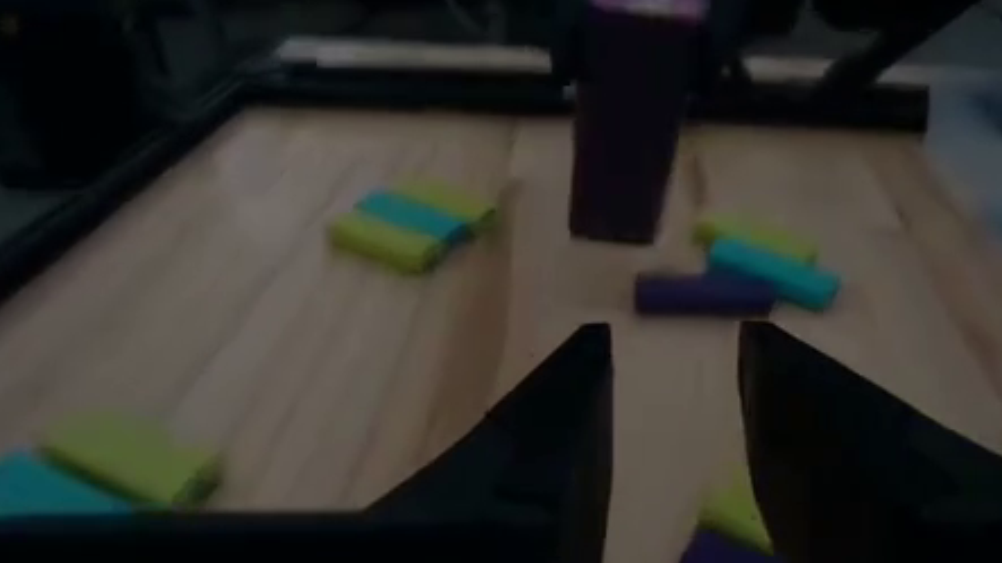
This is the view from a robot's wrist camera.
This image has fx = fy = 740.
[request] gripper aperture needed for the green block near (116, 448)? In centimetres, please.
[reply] I'd estimate 2.9 cm.
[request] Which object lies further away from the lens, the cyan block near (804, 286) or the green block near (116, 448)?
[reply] The cyan block is further away.
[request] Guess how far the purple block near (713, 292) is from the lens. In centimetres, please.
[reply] Roughly 40.2 cm.
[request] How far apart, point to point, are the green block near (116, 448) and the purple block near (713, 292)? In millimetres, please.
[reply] Estimated: 284 mm.
